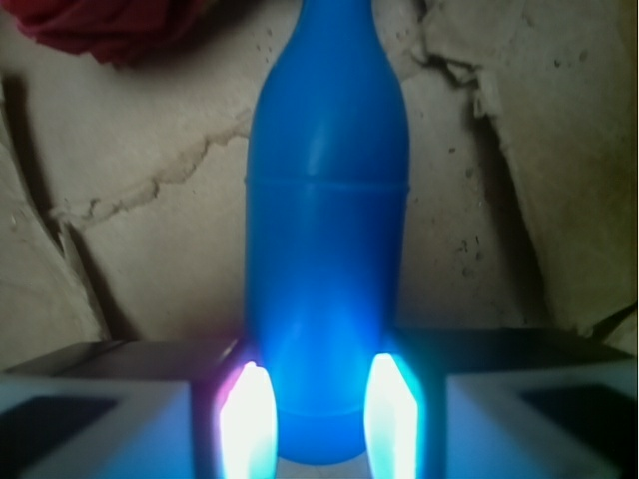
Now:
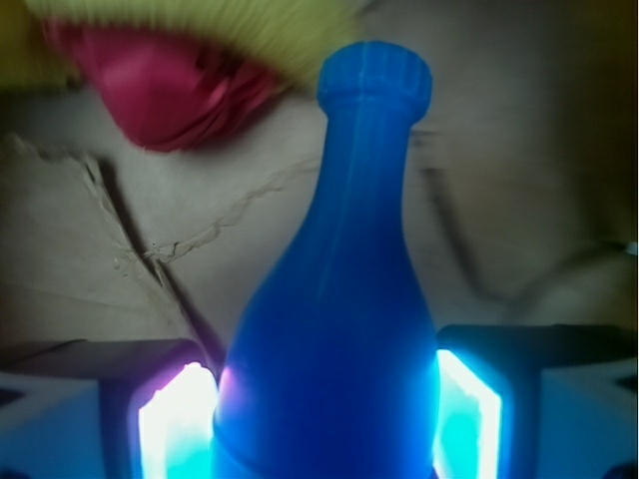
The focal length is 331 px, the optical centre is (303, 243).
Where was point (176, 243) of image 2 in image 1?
[94, 200]
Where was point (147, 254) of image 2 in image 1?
[53, 213]
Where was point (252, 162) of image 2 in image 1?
[214, 90]
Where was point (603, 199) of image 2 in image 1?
out of view
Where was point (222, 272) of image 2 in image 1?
[158, 251]
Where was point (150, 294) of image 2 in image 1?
[54, 273]
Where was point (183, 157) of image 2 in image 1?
[115, 76]
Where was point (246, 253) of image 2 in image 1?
[194, 226]
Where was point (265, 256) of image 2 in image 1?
[222, 233]
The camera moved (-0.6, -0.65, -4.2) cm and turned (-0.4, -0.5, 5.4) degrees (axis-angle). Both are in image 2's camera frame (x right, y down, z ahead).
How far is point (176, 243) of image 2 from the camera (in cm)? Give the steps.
In image 1: (94, 200)
Lens distortion: too large to triangulate
Depth ≈ 12.8 cm
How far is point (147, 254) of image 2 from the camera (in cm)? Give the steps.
In image 1: (53, 213)
Lens distortion: too large to triangulate
Depth ≈ 12.7 cm
